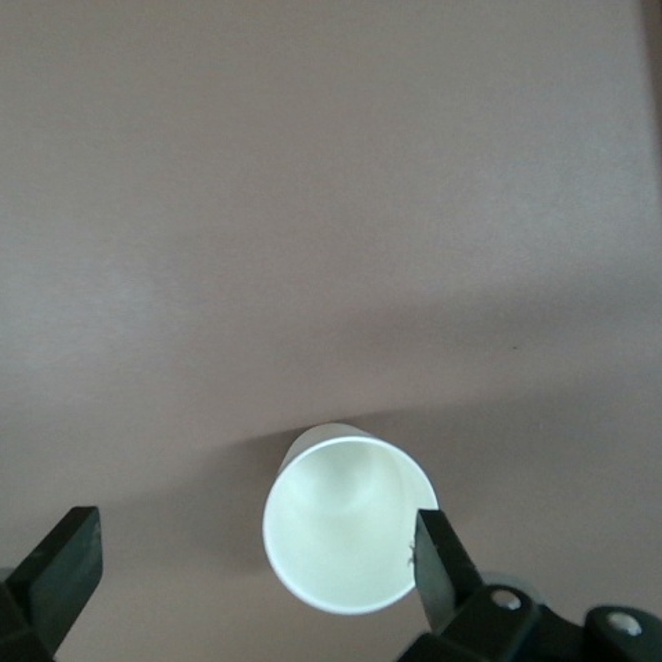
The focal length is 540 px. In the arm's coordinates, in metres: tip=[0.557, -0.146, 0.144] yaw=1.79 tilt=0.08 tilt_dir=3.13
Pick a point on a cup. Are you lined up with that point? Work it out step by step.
Cup: pixel (349, 534)
Where the gripper would land: (269, 441)
Error right in the image ≈ 0.042 m
Error up in the image ≈ -0.044 m
Image right, in the arm's axes = (cos(yaw), sin(yaw)) = (cos(1.79), sin(1.79)) = (-0.217, 0.976)
Image up, in the arm's axes = (-sin(yaw), cos(yaw)) = (-0.976, -0.217)
Move = error right * image right + error up * image up = 0.042 * (-0.217, 0.976) + (-0.044) * (-0.976, -0.217) = (0.034, 0.051) m
New position = tip + move = (0.557, -0.146) + (0.034, 0.051) = (0.591, -0.095) m
Length of the move = sqrt(0.034^2 + 0.051^2) = 0.061 m
Lined up (within 0.02 m)? 0.061 >= 0.02, so no
